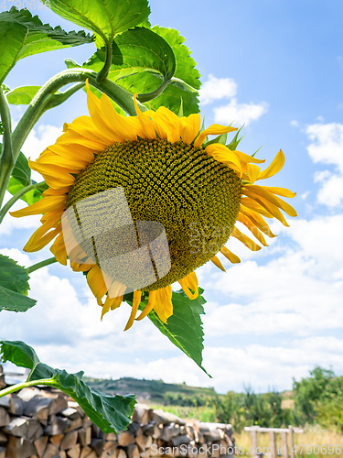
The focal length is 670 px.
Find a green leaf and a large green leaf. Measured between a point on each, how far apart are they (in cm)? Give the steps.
Green leaf: pixel (176, 85), depth ≈ 98.7 cm
Large green leaf: pixel (136, 55), depth ≈ 91.3 cm
Difference in the image plane ≈ 5.9 cm
Depth difference = 98.7 - 91.3 = 7.4 cm
Distance = sqrt(difference in the image plane^2 + depth difference^2) = sqrt(5.9^2 + 7.4^2) = 9.5 cm
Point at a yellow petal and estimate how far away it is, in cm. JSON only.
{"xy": [269, 198], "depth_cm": 81.6}
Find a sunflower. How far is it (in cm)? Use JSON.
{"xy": [154, 194], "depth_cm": 76.2}
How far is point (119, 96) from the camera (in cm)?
83.7
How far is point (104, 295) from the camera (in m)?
0.872
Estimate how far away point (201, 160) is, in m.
0.791
